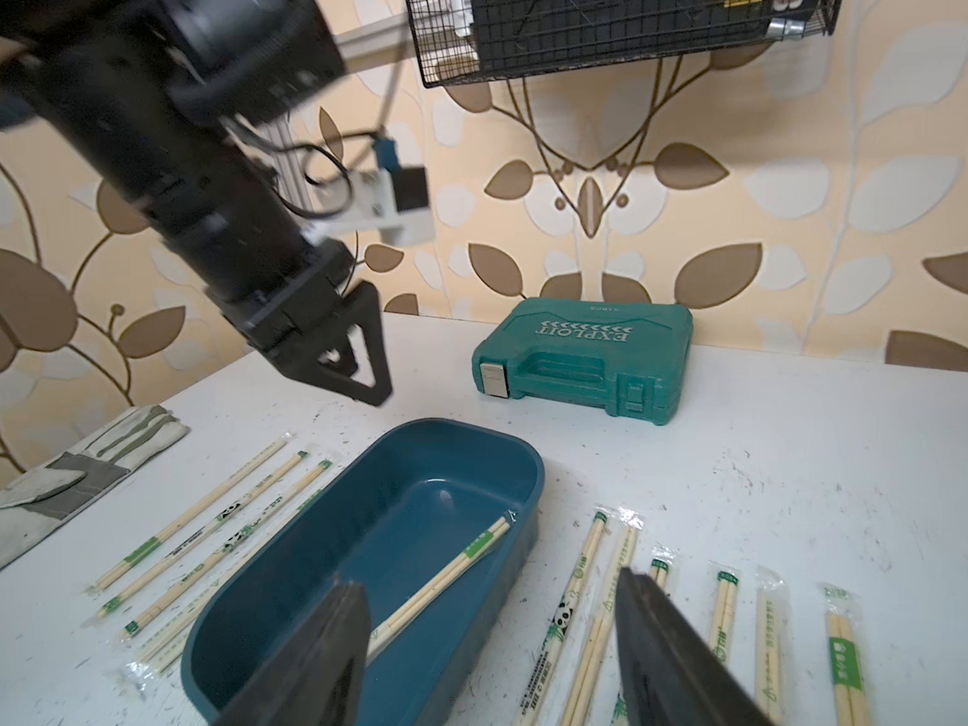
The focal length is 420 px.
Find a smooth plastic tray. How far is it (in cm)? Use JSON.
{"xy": [442, 474], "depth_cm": 42.2}
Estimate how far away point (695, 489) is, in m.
0.374
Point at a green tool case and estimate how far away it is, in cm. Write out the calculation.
Position in the image: (568, 350)
Endpoints: (491, 333), (685, 367)
Apparent size = √((685 - 491)² + (367 - 333)²) = 197 px
Physical size ≈ 24.0 cm
Depth = focal length × physical size / apparent size = 420 × 24.0 / 197 = 51.2 cm
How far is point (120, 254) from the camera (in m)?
0.659
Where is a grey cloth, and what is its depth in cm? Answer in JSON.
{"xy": [84, 474], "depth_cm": 53.6}
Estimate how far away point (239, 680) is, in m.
0.291
